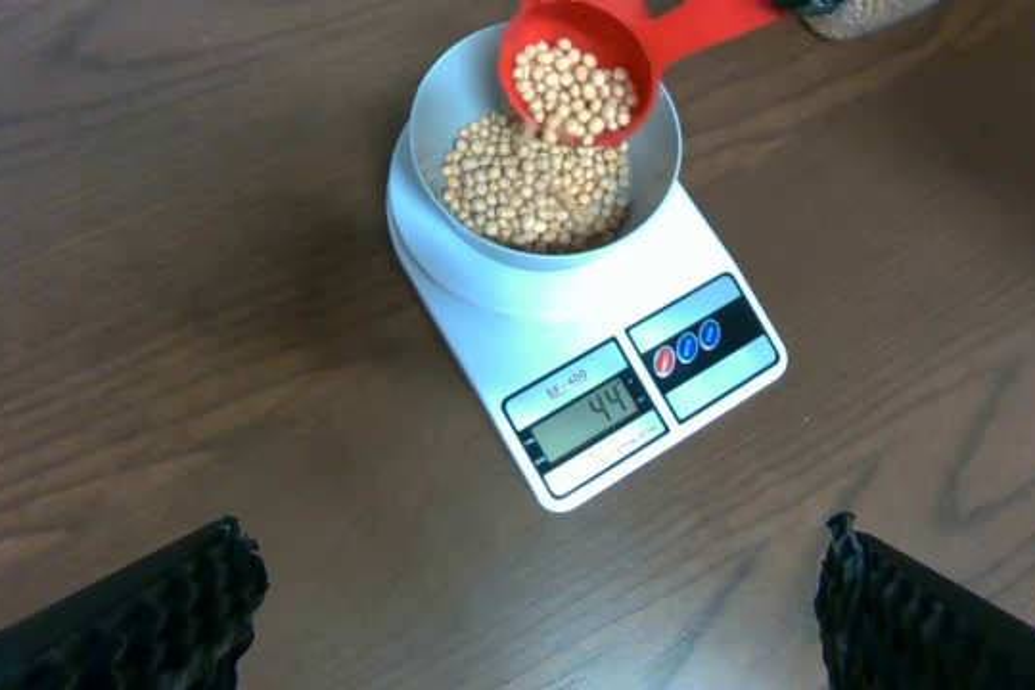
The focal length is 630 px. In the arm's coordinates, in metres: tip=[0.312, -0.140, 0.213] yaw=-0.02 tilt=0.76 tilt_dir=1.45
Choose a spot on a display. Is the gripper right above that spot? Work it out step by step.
Display: pixel (606, 405)
Going straight down, the gripper lands at: (500, 547)
Gap right in the image ≈ 0.051 m
Gap up in the image ≈ 0.068 m
Image right, in the arm's axes = (cos(yaw), sin(yaw)) = (cos(-0.02), sin(-0.02)) = (1.000, -0.020)
Image up, in the arm's axes = (-sin(yaw), cos(yaw)) = (0.020, 1.000)
Move = gap right × image right + gap up × image up = 0.051 × (1.000, -0.020) + 0.068 × (0.020, 1.000) = (0.052, 0.067) m
Target = tip + move = (0.312, -0.140) + (0.052, 0.067) = (0.364, -0.073) m
Distance to move = √(0.052² + 0.067²) = 0.085 m
Lined up (within 0.02 m)? 0.085 ≥ 0.02, so no
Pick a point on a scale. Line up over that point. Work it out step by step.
Scale: pixel (614, 347)
Going straight down, the gripper lands at: (500, 547)
Gap right in the image ≈ 0.054 m
Gap up in the image ≈ 0.096 m
Image right, in the arm's axes = (cos(yaw), sin(yaw)) = (cos(-0.02), sin(-0.02)) = (1.000, -0.020)
Image up, in the arm's axes = (-sin(yaw), cos(yaw)) = (0.020, 1.000)
Move = gap right × image right + gap up × image up = 0.054 × (1.000, -0.020) + 0.096 × (0.020, 1.000) = (0.056, 0.095) m
Target = tip + move = (0.312, -0.140) + (0.056, 0.095) = (0.368, -0.045) m
Distance to move = √(0.056² + 0.095²) = 0.110 m
Lined up before the move (within 0.02 m)? 0.110 ≥ 0.02, so no
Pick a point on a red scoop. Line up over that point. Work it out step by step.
Red scoop: pixel (641, 41)
Going straight down, the gripper lands at: (500, 547)
Gap right in the image ≈ 0.042 m
Gap up in the image ≈ 0.177 m
Image right, in the arm's axes = (cos(yaw), sin(yaw)) = (cos(-0.02), sin(-0.02)) = (1.000, -0.020)
Image up, in the arm's axes = (-sin(yaw), cos(yaw)) = (0.020, 1.000)
Move = gap right × image right + gap up × image up = 0.042 × (1.000, -0.020) + 0.177 × (0.020, 1.000) = (0.046, 0.176) m
Target = tip + move = (0.312, -0.140) + (0.046, 0.176) = (0.358, 0.036) m
Distance to move = √(0.046² + 0.176²) = 0.182 m
Lined up before the move (within 0.02 m)? 0.182 ≥ 0.02, so no
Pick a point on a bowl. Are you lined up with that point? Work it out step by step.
Bowl: pixel (460, 94)
Going straight down, the gripper lands at: (500, 547)
Gap right in the image ≈ -0.026 m
Gap up in the image ≈ 0.206 m
Image right, in the arm's axes = (cos(yaw), sin(yaw)) = (cos(-0.02), sin(-0.02)) = (1.000, -0.020)
Image up, in the arm's axes = (-sin(yaw), cos(yaw)) = (0.020, 1.000)
Move = gap right × image right + gap up × image up = -0.026 × (1.000, -0.020) + 0.206 × (0.020, 1.000) = (-0.022, 0.207) m
Target = tip + move = (0.312, -0.140) + (-0.022, 0.207) = (0.290, 0.067) m
Distance to move = √((-0.022)² + 0.207²) = 0.208 m
Lined up (within 0.02 m)? 0.208 ≥ 0.02, so no
